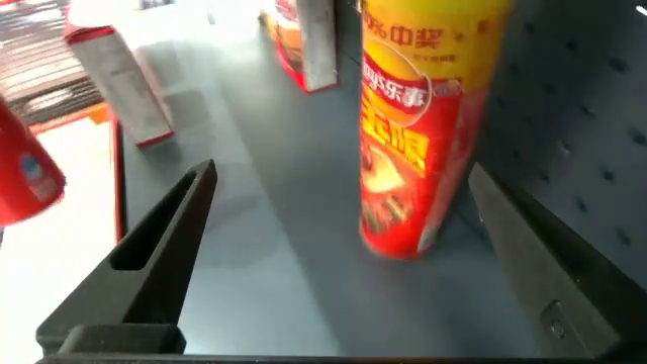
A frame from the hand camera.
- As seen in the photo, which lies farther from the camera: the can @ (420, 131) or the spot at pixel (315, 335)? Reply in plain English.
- Comparing the spot at pixel (315, 335) and the can @ (420, 131), the more distant object is the spot at pixel (315, 335).
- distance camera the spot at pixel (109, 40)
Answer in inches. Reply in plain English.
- The distance between the lens and the spot at pixel (109, 40) is 12.7 in.
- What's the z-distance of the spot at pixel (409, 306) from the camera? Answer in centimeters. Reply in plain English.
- The spot at pixel (409, 306) is at a depth of 27.3 cm.
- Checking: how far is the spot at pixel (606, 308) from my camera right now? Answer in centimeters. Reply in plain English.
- The range from the camera to the spot at pixel (606, 308) is 6.6 cm.
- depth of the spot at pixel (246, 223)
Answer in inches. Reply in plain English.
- The depth of the spot at pixel (246, 223) is 13.2 in.
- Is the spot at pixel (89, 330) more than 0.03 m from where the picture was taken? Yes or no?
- yes
